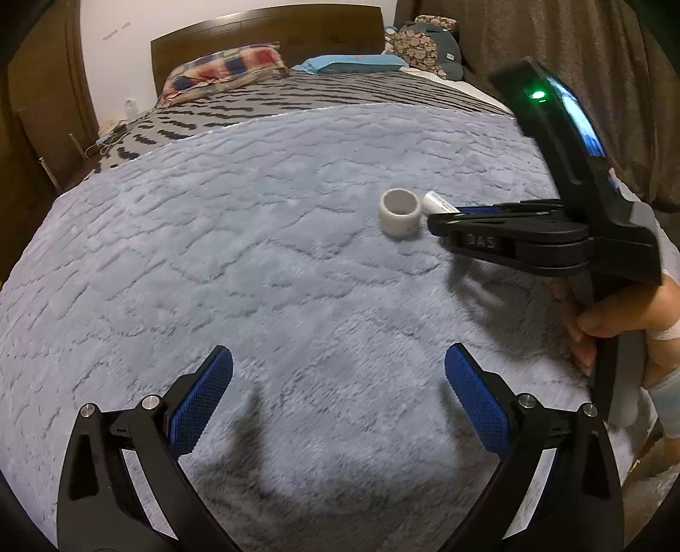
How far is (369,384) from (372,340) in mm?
27

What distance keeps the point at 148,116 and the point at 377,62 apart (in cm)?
119.4

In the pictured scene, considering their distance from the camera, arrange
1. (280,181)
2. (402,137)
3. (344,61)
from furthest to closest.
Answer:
(344,61) → (402,137) → (280,181)

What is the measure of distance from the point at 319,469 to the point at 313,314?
3.62 inches

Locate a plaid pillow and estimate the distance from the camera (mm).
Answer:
(225, 67), 854 mm

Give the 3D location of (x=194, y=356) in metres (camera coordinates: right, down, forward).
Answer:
(-0.090, 0.051, 0.137)

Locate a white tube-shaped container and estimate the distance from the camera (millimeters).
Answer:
[437,203], 191 millimeters

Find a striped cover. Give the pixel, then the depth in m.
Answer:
(318, 93), 0.634 m

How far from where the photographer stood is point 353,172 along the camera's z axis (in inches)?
10.67

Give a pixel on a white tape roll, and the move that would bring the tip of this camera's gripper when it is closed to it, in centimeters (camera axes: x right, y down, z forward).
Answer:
(399, 212), offset (4.7, -8.3, 7.1)

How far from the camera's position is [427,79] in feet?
3.214

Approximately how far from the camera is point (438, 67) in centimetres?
102.7

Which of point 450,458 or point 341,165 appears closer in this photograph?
point 450,458

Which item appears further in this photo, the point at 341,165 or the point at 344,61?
the point at 344,61

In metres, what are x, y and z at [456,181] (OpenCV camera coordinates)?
(0.129, -0.101, 0.257)

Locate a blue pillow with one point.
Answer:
[352,63]

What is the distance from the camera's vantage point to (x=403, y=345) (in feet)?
0.472

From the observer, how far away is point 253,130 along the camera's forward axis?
1.298 feet

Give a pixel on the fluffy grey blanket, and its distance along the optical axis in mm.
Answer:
(276,276), 180 mm

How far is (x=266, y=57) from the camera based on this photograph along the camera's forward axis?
87.6cm

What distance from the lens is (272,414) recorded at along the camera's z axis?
0.390 feet

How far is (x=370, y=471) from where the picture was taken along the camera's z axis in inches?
3.88

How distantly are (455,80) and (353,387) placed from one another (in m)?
1.508
